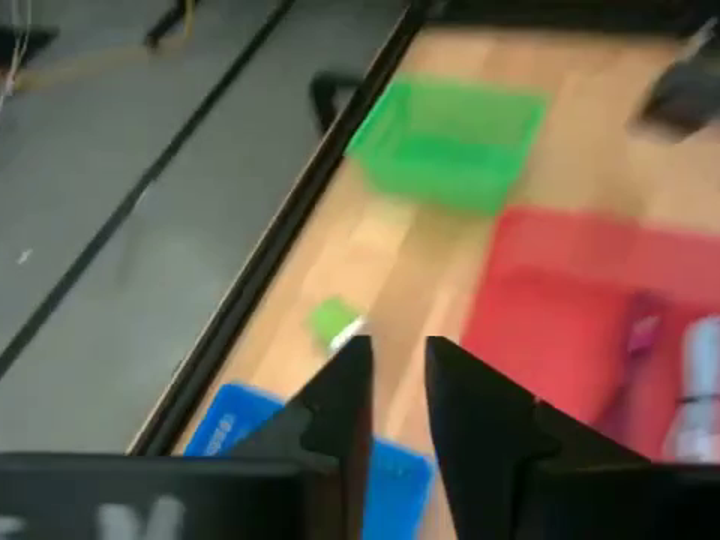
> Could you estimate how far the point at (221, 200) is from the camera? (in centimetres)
177.7 cm
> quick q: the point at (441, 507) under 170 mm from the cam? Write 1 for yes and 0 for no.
0
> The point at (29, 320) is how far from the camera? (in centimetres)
159.4 cm
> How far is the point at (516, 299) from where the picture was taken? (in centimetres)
39.7 cm
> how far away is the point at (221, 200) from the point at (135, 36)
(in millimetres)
1510 mm
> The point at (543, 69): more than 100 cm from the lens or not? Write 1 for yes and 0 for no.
0
